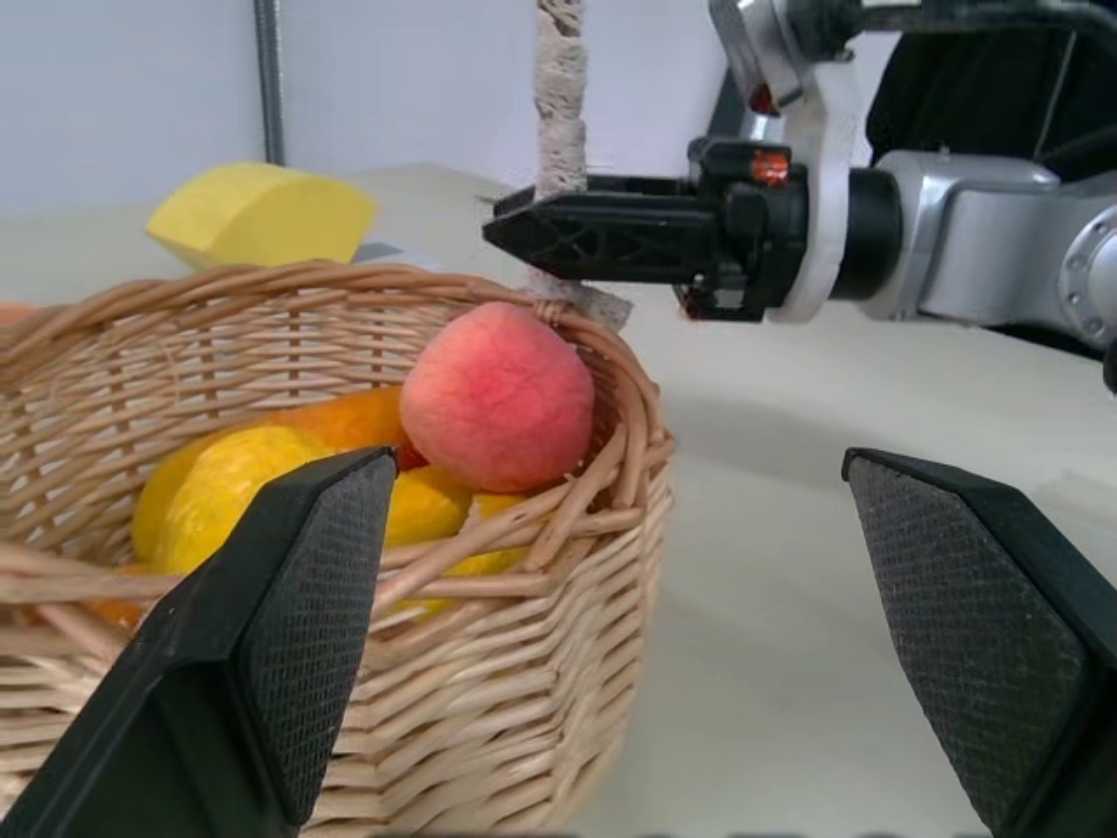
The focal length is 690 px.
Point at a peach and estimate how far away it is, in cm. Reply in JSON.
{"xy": [498, 391], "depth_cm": 20.7}
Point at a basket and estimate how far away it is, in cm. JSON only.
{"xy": [486, 716], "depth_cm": 14.5}
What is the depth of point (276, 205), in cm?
39.1
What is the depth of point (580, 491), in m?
0.147
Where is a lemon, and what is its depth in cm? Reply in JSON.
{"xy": [227, 475], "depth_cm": 19.0}
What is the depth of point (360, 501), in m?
0.089
